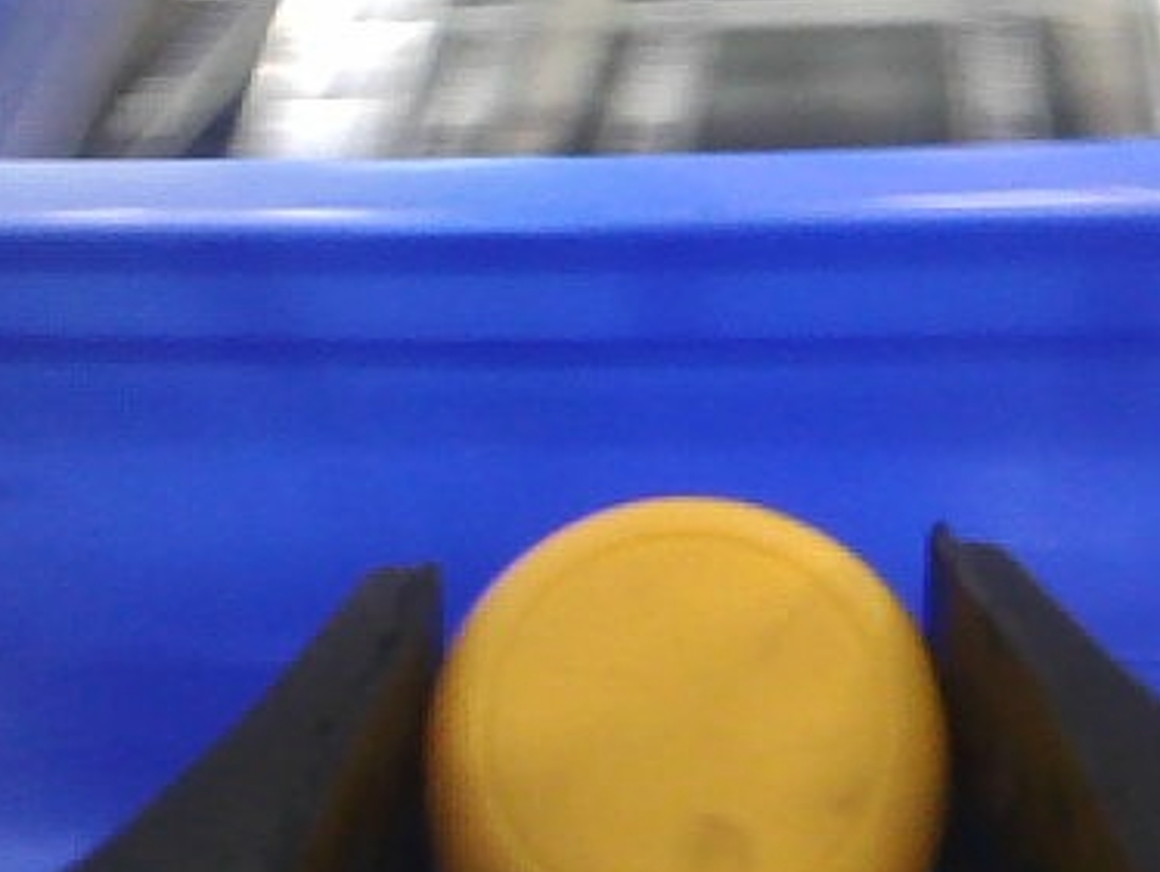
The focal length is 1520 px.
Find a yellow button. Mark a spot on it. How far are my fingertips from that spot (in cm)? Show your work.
Where the fingertips would meet: pixel (693, 672), depth ~ 11.7 cm
Yellow button: pixel (687, 737), depth ~ 10.5 cm
Ahead = object depth - fingertip depth = 10.5 - 11.7 = -1.2 cm
Right of the fingertips ~ -0.1 cm
Down from the fingertips ~ 0.1 cm
Straight-line distance = sqrt(ahead**2 + right**2 + down**2) = sqrt((-1.2)**2 + (-0.1)**2 + 0.1**2) = 1.2 cm
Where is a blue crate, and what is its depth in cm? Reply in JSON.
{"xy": [48, 442], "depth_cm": 29.5}
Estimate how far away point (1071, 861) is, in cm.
8.2
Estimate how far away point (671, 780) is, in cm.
10.4
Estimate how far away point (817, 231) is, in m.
0.234
